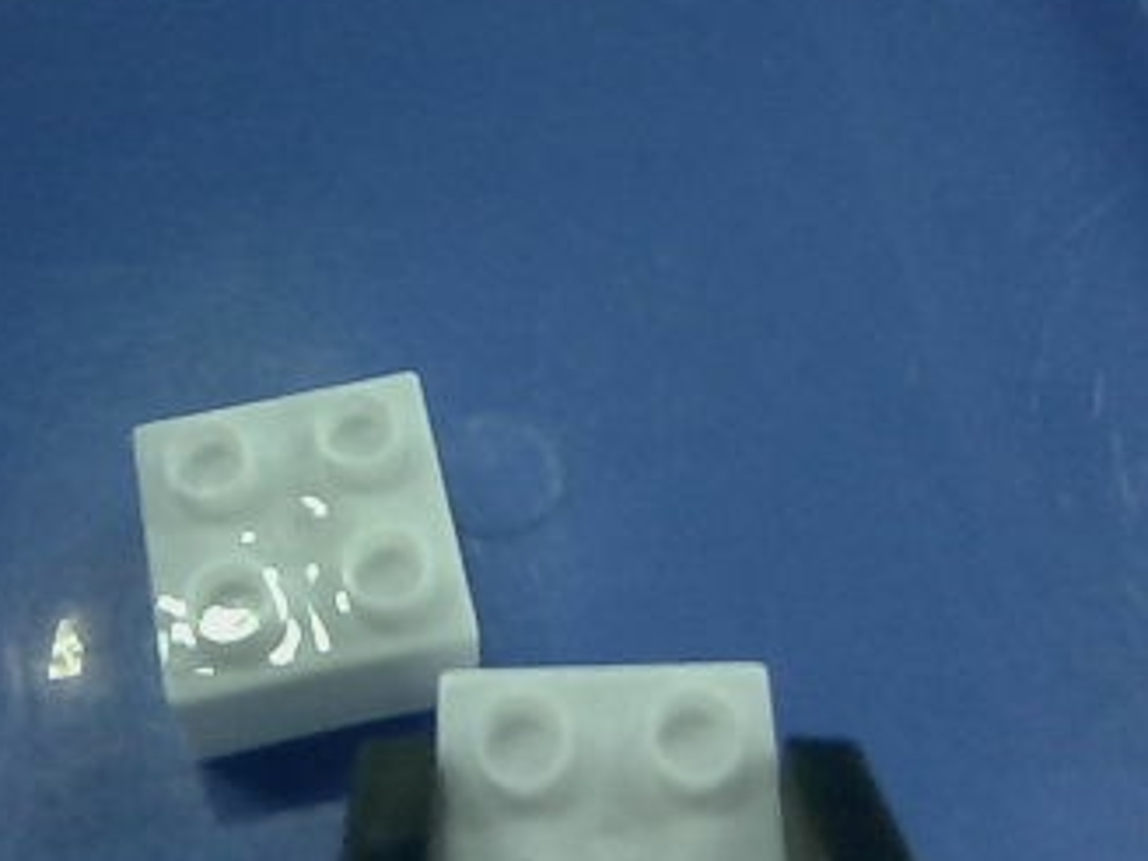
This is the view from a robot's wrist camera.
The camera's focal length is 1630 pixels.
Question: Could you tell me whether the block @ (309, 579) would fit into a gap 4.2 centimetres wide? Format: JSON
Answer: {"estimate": true}

